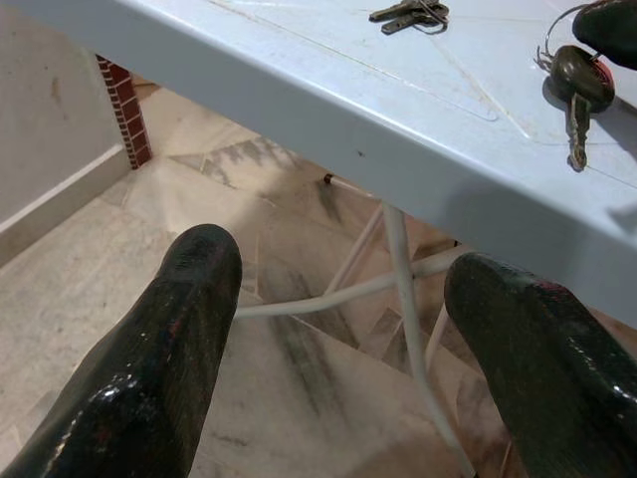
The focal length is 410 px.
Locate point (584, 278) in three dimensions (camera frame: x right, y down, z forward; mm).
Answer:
(108, 16, 166)

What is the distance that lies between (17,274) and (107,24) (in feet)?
2.936

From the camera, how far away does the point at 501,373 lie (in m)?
0.080

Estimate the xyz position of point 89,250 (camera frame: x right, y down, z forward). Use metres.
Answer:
(-0.540, 0.025, 0.938)

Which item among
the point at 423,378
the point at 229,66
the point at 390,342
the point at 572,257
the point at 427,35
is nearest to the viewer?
the point at 572,257

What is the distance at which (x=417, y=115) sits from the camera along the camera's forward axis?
0.179 meters

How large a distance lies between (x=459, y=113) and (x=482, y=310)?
0.123m

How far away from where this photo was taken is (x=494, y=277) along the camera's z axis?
0.085m

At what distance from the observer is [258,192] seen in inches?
42.95

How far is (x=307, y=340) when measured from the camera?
89.2cm

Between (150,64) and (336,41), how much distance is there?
0.099 metres

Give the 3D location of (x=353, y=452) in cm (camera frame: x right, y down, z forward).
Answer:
(6.3, 42.2, 80.2)

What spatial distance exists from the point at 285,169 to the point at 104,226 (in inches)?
19.10

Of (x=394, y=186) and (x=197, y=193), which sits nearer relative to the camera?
(x=394, y=186)

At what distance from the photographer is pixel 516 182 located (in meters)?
0.161

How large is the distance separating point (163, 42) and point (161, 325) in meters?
0.184

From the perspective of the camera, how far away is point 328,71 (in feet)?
0.621

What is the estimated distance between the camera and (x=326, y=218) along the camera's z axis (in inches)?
42.05

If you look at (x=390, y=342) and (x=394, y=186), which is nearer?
(x=394, y=186)

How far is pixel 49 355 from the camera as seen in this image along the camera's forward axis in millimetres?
808

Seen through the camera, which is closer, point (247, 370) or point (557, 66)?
point (557, 66)

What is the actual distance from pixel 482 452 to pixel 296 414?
39.2 cm

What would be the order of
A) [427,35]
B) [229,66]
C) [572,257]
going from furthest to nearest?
1. [427,35]
2. [229,66]
3. [572,257]
